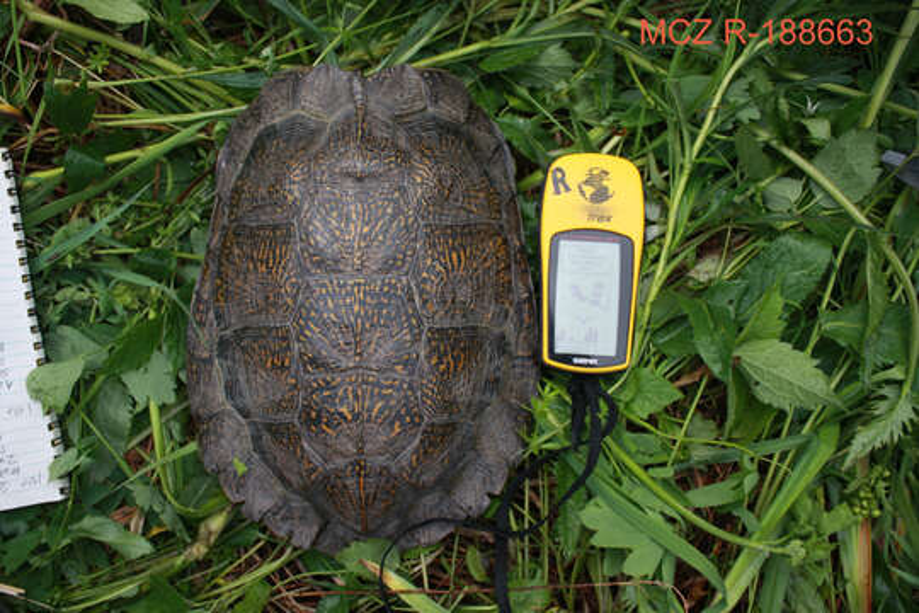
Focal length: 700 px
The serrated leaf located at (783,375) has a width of 28 mm.
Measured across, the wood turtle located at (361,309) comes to 159 mm.
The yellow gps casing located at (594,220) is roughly 52 mm across.
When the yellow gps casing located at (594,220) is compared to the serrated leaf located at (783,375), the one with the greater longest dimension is the yellow gps casing.
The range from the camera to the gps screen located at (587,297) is 354 mm.
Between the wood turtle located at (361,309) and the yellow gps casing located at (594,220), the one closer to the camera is the wood turtle.
